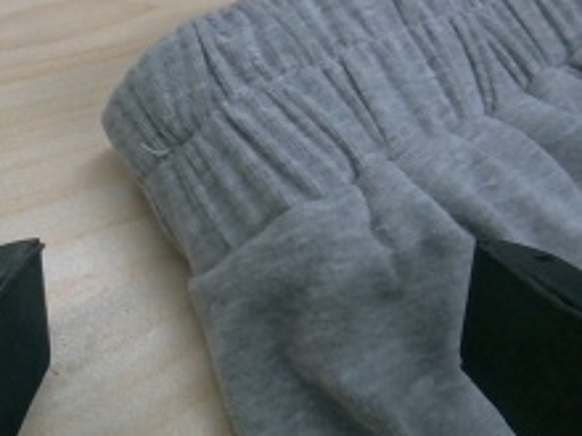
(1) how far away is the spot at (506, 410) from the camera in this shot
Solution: 0.085 meters.
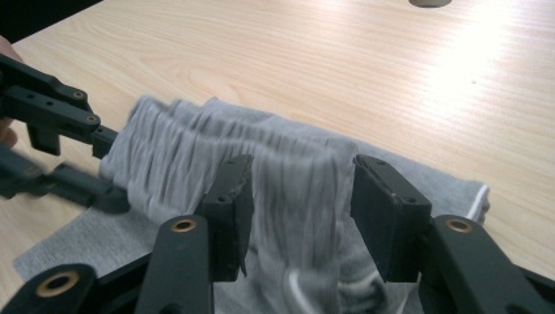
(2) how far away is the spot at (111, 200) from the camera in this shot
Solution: 0.163 meters.
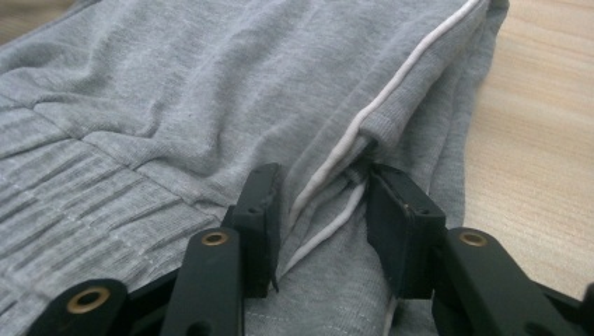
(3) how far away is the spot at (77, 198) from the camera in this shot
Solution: 0.105 meters.
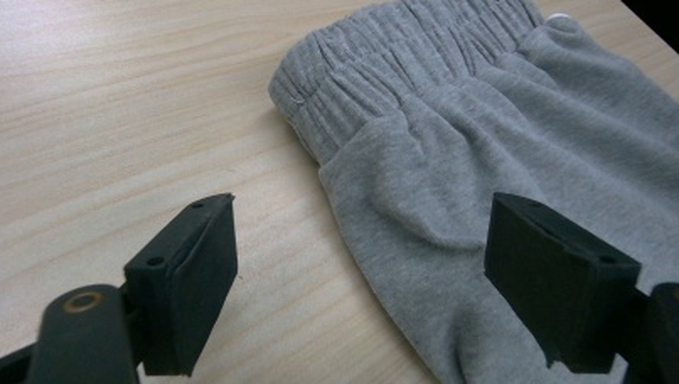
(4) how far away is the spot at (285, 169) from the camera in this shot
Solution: 0.157 meters.
